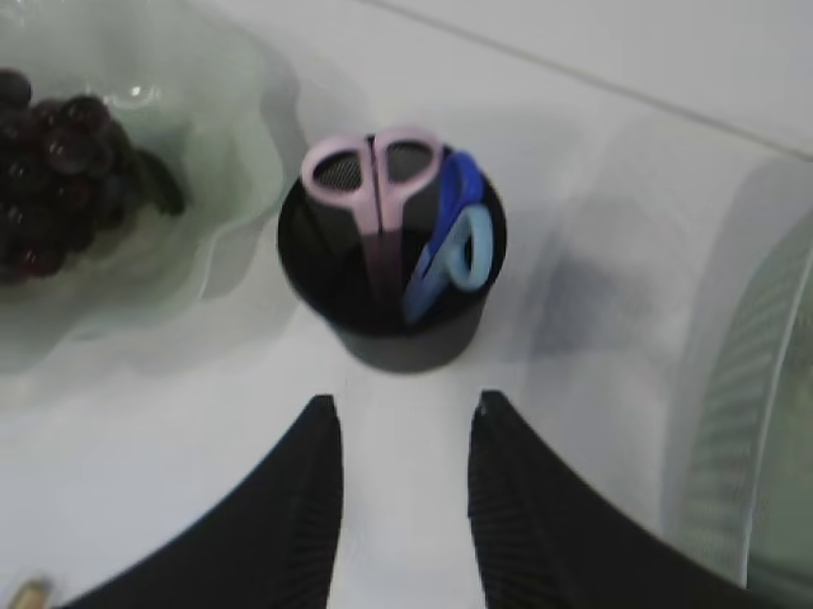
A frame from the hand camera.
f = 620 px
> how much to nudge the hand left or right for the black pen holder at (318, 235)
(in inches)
Left by 1.2 inches.
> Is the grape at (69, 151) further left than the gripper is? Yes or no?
Yes.
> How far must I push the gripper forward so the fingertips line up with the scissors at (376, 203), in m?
0.134 metres.
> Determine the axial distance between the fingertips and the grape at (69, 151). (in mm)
153 millimetres.
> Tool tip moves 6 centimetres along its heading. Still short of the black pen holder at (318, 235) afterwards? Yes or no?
Yes.
